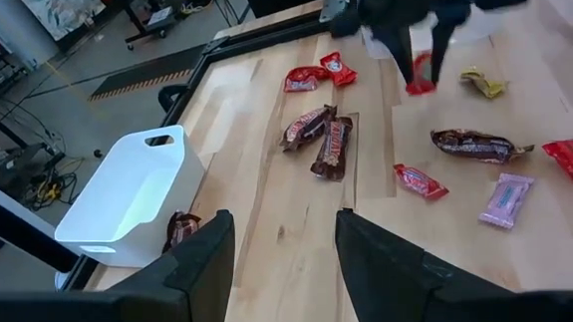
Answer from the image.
To stack the red candy at (417, 180) on top of the crinkly brown PayDay bar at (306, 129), which way across the picture must the red candy at (417, 180) be moved, left or right?
A: left
B: right
A
Going left to right through the image, is the brown-wrapped candy at (469, 144) the first of the brown-wrapped candy at (469, 144) and the crinkly brown PayDay bar you would count?
A: yes
B: no
B
Scanning the photo bottom row first and moving up, which gets encountered earlier, the crinkly brown PayDay bar or the red candy at (417, 180)?
A: the crinkly brown PayDay bar
B: the red candy
B
For the quickest grab of the brown-wrapped candy at (469, 144), should the gripper parked at the right or left edge of the picture be used?
A: left
B: right
B
Sweeping a ruler's edge top-to-bottom across the picture, which object does it meet first, the red candy at (417, 180) or the crinkly brown PayDay bar?
A: the crinkly brown PayDay bar
B: the red candy
A
